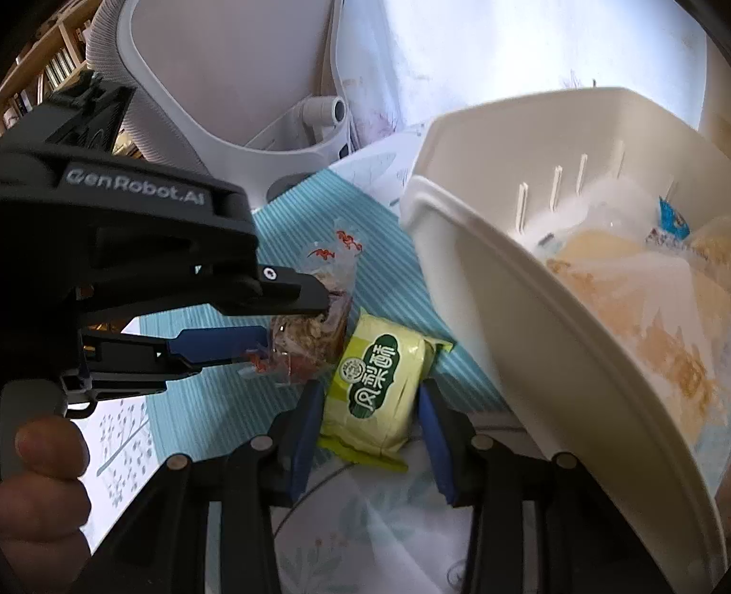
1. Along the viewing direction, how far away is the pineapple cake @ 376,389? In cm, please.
11.7 centimetres
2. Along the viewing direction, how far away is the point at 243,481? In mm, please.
59 millimetres
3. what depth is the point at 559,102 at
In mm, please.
113 millimetres
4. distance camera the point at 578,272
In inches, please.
4.1 inches
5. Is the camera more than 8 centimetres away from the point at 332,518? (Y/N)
Y
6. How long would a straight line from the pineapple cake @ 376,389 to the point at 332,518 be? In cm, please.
7.1 centimetres
